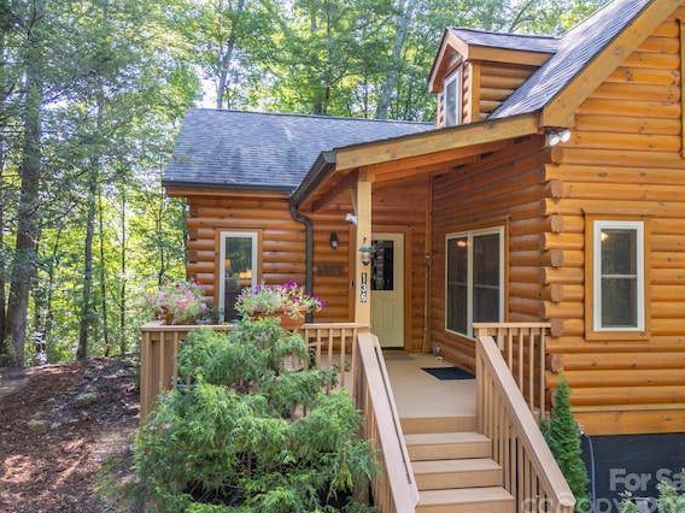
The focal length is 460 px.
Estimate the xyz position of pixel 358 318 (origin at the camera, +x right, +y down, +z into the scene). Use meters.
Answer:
(0.17, 0.65, 4.87)

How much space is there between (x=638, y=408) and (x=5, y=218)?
9761 millimetres

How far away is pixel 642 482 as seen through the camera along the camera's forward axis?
4870 mm

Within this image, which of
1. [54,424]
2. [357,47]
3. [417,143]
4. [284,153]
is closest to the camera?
[417,143]

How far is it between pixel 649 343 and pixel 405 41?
15776mm

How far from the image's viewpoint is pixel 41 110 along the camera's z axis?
7.06 m

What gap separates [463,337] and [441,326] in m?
0.88

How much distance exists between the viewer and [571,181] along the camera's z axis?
492 centimetres

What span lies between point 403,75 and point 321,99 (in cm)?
333

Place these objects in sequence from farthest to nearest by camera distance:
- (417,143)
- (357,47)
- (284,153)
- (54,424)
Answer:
(357,47)
(284,153)
(54,424)
(417,143)

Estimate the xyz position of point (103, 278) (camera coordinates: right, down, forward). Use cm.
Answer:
(-746, 69, 1446)

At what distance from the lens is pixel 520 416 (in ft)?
13.3

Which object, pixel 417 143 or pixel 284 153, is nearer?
pixel 417 143

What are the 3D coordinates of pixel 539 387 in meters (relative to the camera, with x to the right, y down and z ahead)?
(2.11, 1.40, 4.93)

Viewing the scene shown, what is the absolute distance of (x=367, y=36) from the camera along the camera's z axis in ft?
53.7

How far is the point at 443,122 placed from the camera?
8474 mm

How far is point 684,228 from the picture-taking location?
506cm

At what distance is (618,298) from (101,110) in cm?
913

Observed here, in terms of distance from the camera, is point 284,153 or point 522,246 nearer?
point 522,246

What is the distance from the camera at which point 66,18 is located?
806 cm

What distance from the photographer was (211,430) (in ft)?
9.92

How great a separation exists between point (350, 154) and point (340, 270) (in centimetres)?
378
